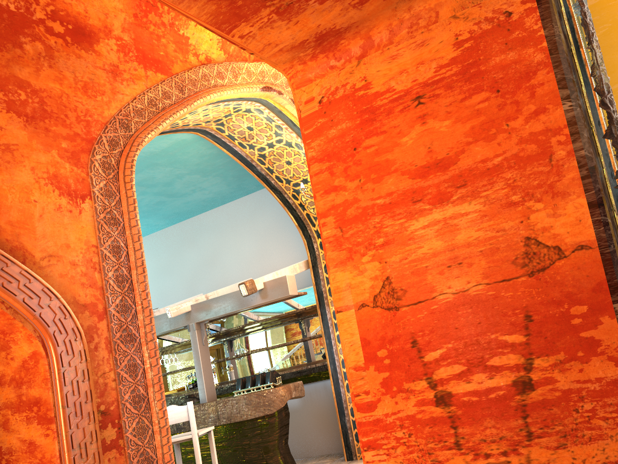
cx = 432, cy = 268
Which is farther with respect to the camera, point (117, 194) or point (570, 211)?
point (117, 194)

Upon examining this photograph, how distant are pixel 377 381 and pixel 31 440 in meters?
2.44

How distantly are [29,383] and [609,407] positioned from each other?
3282 mm

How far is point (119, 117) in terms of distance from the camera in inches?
151

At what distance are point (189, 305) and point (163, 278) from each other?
2882 millimetres

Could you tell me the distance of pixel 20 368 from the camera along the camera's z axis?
3.09 meters

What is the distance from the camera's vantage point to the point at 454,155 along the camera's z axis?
76.0 inches

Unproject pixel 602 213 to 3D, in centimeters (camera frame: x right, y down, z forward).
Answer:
(57, -19, 173)

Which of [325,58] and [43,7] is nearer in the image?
[325,58]

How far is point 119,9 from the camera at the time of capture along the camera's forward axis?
4011 mm

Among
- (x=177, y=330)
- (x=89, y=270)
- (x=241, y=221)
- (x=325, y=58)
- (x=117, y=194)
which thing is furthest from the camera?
(x=241, y=221)

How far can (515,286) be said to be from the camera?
1.82m

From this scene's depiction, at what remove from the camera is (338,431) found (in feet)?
25.9

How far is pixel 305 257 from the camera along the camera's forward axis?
823 cm

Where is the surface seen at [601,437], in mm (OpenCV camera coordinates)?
(566, 557, 1697)

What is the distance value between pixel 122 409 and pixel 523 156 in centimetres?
306

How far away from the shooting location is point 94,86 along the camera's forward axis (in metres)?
3.72

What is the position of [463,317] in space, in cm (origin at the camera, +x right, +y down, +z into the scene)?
(11, 18, 190)

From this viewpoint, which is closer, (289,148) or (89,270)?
(89,270)

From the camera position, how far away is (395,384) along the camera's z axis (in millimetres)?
2002

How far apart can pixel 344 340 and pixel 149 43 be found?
3.66 meters

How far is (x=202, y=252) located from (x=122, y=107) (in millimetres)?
5585

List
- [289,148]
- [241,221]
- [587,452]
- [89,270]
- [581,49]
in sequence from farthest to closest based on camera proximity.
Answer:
1. [241,221]
2. [289,148]
3. [581,49]
4. [89,270]
5. [587,452]
